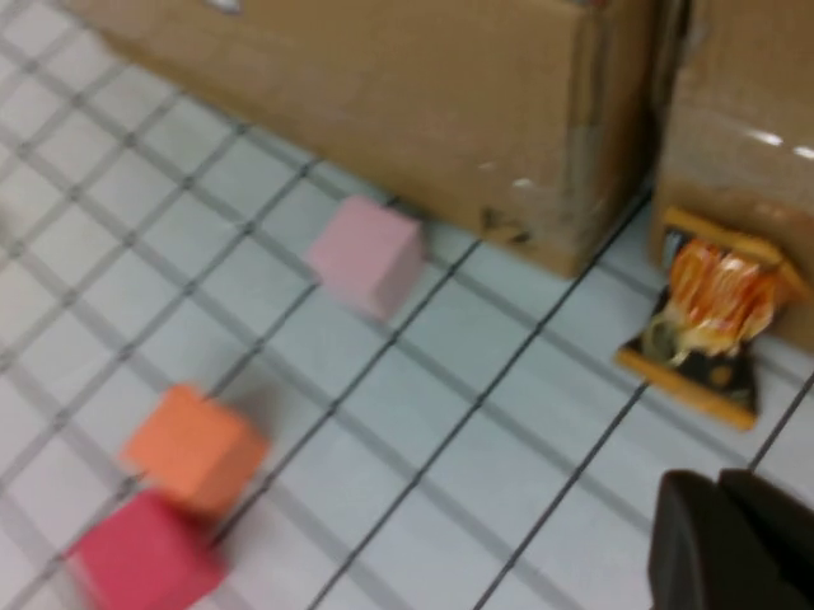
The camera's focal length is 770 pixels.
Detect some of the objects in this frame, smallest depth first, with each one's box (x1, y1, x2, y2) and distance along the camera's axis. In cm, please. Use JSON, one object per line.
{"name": "brown cardboard box", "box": [651, 0, 814, 351], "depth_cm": 21.6}
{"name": "brown cardboard box", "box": [69, 0, 656, 274], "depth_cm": 24.1}
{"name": "snack wrapper", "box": [617, 208, 813, 430], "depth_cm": 26.6}
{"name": "pink cube", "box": [69, 492, 225, 610], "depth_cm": 27.2}
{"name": "orange cube", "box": [121, 385, 268, 520], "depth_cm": 28.7}
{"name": "pink cube", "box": [307, 196, 424, 320], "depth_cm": 31.9}

